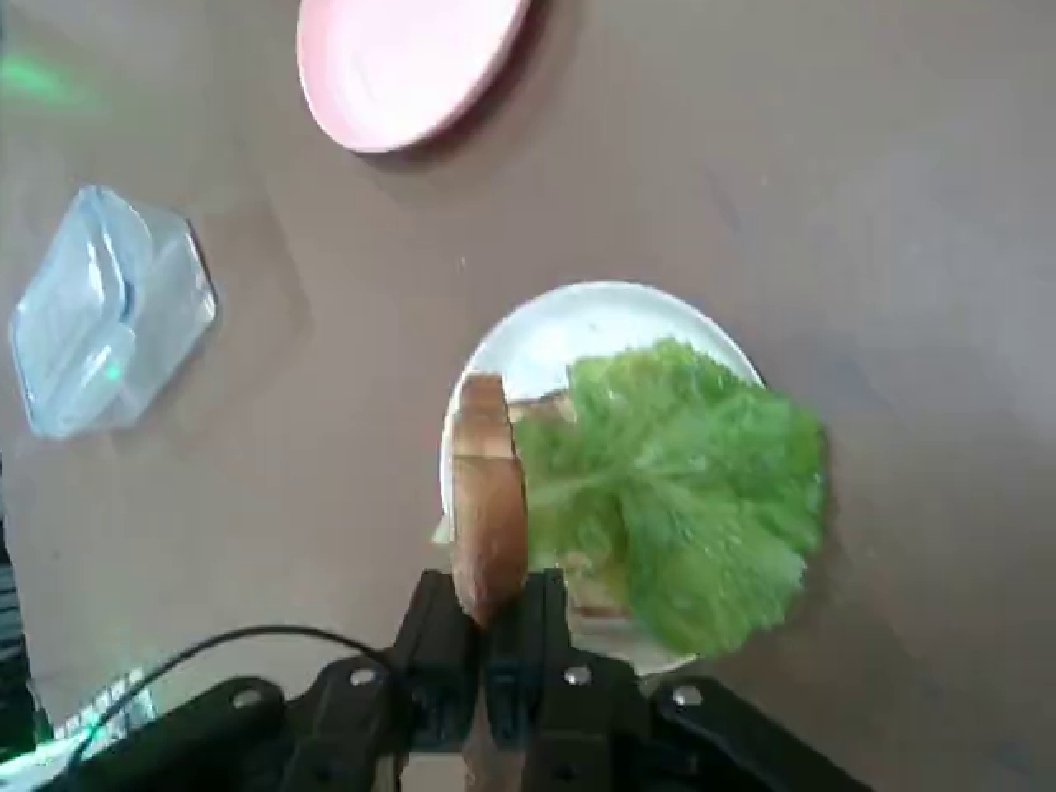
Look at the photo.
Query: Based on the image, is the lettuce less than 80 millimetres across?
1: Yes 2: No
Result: 2: No
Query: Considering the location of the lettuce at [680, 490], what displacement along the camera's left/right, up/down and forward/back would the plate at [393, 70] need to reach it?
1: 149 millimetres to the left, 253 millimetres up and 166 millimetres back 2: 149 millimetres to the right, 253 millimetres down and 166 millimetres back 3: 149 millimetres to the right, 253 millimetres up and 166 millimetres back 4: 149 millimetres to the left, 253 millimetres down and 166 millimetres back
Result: 2: 149 millimetres to the right, 253 millimetres down and 166 millimetres back
